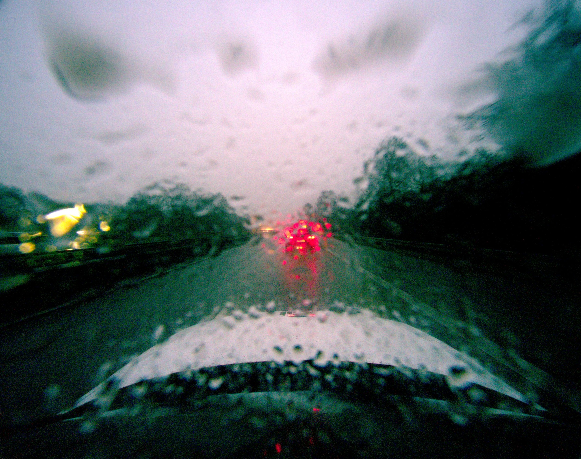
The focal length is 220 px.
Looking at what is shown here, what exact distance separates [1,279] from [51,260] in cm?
90

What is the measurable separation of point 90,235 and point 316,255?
9189 millimetres

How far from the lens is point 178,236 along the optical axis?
13090 millimetres

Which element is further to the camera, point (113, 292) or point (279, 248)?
point (279, 248)

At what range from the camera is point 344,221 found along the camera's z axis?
47.2 meters

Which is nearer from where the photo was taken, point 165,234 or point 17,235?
point 17,235

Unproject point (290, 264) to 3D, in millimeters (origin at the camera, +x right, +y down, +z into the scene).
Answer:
(-215, 1891, 11576)

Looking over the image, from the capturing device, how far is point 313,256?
11648 mm

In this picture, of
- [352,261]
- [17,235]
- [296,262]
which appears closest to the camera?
[17,235]

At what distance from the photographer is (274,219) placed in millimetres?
48102

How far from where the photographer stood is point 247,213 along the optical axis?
155 feet

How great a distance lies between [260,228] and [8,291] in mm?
43010

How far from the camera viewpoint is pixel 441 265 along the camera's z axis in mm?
9357

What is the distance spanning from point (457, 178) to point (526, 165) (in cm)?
999

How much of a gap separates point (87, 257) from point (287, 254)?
25.6 ft

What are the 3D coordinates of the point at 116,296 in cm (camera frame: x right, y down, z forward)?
(-420, 160, 514)

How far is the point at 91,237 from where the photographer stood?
291 inches

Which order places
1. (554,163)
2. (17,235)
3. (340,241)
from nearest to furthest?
(17,235) < (554,163) < (340,241)

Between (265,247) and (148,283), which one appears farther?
(265,247)

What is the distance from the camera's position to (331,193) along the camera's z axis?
47242mm

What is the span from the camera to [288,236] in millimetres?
11689

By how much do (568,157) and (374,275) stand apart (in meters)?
22.9

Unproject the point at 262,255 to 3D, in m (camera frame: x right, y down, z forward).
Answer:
(-7.05, 5.79, 47.52)
